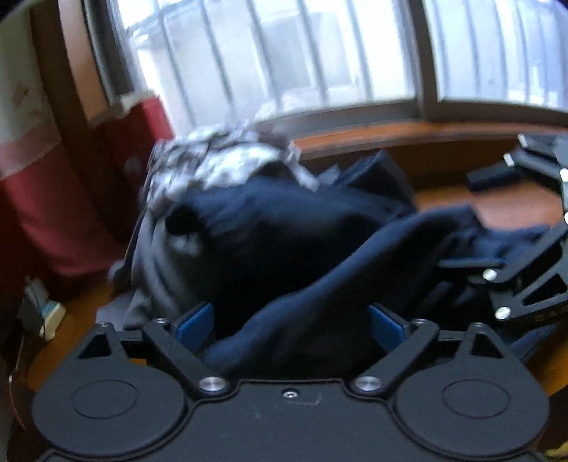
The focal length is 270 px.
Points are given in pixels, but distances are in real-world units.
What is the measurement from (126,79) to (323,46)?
49.5 centimetres

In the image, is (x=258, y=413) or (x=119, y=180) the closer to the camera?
(x=258, y=413)

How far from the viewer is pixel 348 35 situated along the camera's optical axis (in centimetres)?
48.4

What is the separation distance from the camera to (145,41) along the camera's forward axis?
46.1 cm

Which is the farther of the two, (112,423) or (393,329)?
(393,329)

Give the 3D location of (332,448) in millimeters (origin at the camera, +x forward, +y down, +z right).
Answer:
(38, 40, 8)

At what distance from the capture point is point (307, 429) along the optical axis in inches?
1.71

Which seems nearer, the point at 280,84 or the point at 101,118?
the point at 101,118

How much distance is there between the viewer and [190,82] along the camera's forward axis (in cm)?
56.4

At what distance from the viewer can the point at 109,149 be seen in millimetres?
467

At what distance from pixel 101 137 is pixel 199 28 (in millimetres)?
358

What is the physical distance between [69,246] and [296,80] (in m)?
0.66

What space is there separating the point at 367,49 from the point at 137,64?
58.5 cm

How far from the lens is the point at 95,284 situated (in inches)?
18.03

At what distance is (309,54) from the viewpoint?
1.728ft

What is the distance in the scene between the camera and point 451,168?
1.562 feet

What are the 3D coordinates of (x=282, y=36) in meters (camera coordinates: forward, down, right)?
(0.500, -0.489, -0.018)

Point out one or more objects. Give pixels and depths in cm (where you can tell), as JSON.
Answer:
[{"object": "grey garment", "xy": [149, 256]}, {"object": "black-and-white patterned garment", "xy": [220, 164]}, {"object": "small box", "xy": [46, 313]}, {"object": "wooden table", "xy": [497, 206], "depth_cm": 38.3}, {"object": "wooden sill", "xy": [390, 131], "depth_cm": 52.2}, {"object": "dark navy garment", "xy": [284, 231]}]
